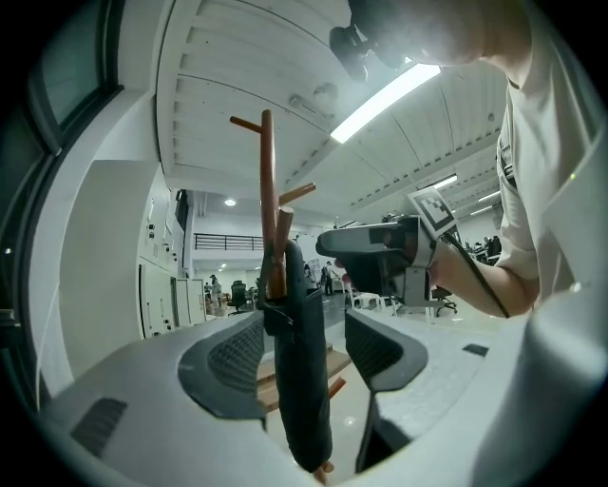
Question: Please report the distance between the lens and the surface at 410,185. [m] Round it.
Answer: 2.5m or so.

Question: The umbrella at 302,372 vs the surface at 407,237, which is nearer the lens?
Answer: The umbrella at 302,372 is closer.

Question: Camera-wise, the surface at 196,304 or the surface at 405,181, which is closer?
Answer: The surface at 196,304 sits closer.

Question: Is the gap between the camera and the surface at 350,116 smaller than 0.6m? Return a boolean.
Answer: False

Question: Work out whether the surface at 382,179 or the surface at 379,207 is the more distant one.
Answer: The surface at 379,207, by depth.

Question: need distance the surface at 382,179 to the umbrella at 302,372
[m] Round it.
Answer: Close to 3.3m.

